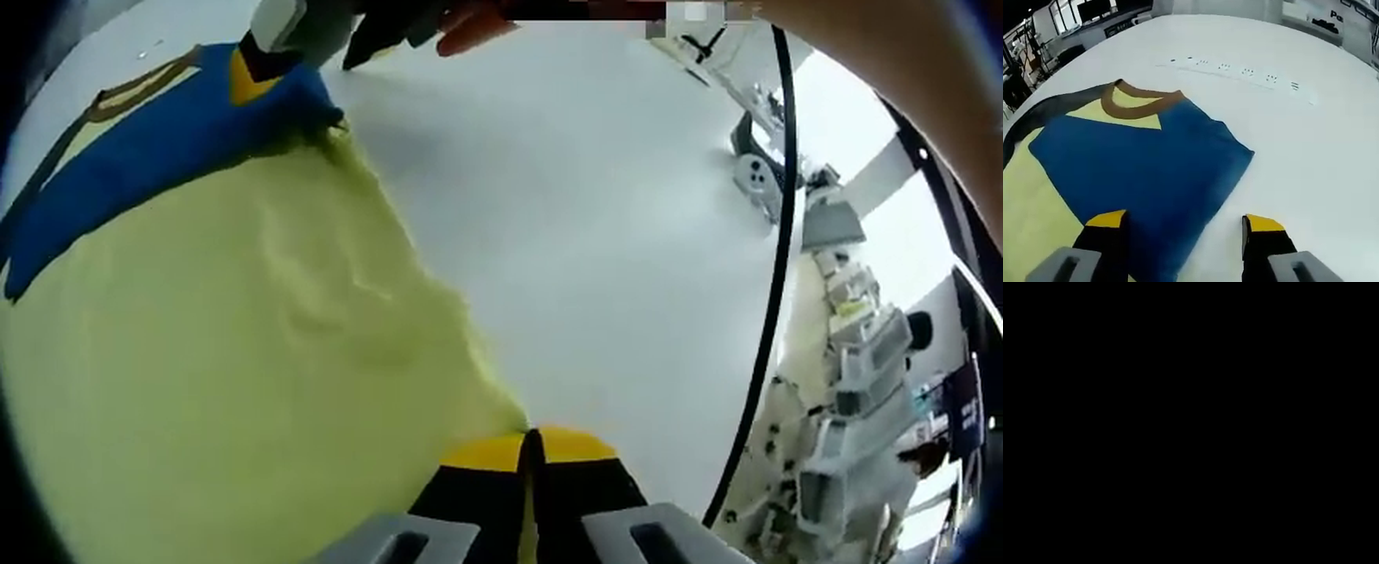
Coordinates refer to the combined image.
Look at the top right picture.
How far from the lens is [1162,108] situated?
0.203 m

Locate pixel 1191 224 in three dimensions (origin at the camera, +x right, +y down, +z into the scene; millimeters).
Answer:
(1, 64, 118)

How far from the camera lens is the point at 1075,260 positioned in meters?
0.043

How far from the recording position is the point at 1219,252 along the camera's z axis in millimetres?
104

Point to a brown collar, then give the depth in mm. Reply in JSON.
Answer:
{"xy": [1135, 100], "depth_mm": 221}

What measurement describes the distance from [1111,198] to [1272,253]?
0.134 meters

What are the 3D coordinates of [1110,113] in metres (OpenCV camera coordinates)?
(-0.111, -0.038, 0.209)

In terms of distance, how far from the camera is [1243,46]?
1.101 feet

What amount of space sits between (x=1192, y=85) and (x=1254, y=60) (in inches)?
6.03

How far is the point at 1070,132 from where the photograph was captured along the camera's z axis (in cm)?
19.4

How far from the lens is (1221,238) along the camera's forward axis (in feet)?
0.364

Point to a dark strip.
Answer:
[1039, 117]

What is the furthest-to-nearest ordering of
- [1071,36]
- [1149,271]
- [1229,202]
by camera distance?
[1071,36], [1229,202], [1149,271]

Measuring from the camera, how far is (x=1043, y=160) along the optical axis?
165 millimetres

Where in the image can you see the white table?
(1330, 155)

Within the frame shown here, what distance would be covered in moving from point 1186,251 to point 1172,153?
3.61 inches

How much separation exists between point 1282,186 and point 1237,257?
75mm

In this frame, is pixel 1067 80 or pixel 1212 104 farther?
pixel 1067 80

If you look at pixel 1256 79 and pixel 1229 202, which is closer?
pixel 1229 202

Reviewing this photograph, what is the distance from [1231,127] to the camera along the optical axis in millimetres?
180
